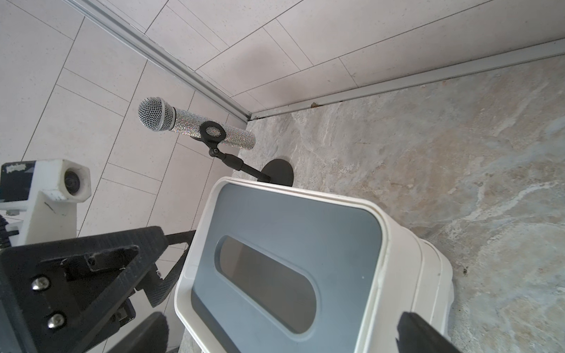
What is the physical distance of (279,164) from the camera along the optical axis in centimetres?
59.1

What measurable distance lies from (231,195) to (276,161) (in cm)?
37.0

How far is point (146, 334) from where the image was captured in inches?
3.06

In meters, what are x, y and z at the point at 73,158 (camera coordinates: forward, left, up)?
(0.538, 0.473, 0.038)

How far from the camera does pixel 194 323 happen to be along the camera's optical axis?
0.683ft

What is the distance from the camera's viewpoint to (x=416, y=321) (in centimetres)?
8.3

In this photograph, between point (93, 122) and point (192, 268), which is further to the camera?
point (93, 122)

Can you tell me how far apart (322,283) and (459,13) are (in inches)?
14.62

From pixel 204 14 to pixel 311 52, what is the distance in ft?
0.722

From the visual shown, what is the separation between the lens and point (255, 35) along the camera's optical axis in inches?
18.85

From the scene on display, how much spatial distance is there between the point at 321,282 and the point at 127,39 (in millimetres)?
696

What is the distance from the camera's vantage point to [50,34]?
505 millimetres

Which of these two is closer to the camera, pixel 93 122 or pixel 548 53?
pixel 548 53

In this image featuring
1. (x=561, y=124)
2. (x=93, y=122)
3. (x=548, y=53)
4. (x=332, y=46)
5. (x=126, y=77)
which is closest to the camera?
(x=561, y=124)

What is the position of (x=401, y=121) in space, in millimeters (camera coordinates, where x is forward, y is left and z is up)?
(421, -210, 89)

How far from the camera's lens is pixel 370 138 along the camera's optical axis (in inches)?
17.82

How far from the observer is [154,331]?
0.081 meters

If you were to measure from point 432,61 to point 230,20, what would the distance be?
0.365 meters

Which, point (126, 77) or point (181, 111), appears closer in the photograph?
point (181, 111)

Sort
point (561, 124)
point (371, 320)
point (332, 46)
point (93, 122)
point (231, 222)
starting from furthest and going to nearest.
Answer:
point (93, 122)
point (332, 46)
point (561, 124)
point (231, 222)
point (371, 320)

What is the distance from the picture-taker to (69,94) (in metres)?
0.530

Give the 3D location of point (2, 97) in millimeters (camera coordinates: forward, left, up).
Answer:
(465, 542, 144)

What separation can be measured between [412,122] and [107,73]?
67.4 cm
